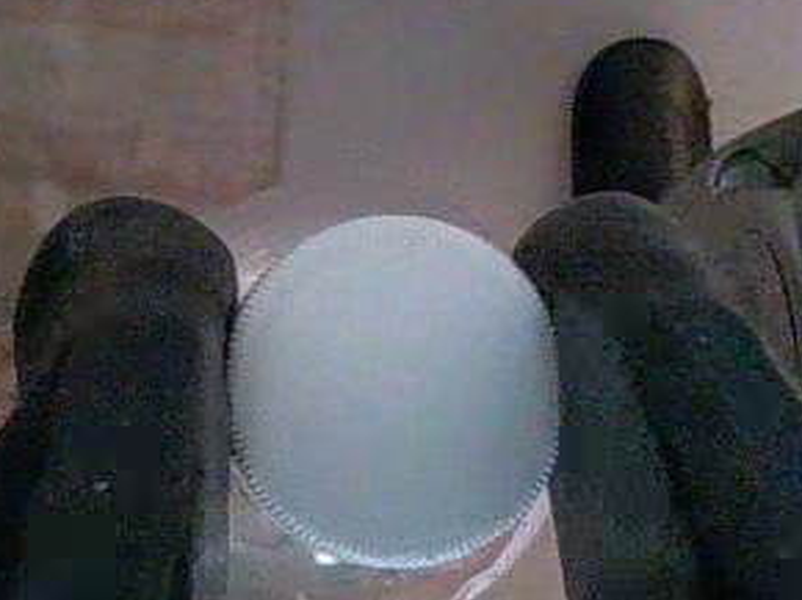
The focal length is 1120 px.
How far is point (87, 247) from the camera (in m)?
0.094
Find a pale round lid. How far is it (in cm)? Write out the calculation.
Location: (394, 358)
Edge pixels: (394, 217), (394, 568)
Size in the image = 568 - 217 = 351 px
Physical size ≈ 2.8 cm
Depth = focal length · physical size / size in the image = 1120 · 2.8 / 351 = 8.9 cm
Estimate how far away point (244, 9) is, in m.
0.651
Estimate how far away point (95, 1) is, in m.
0.668
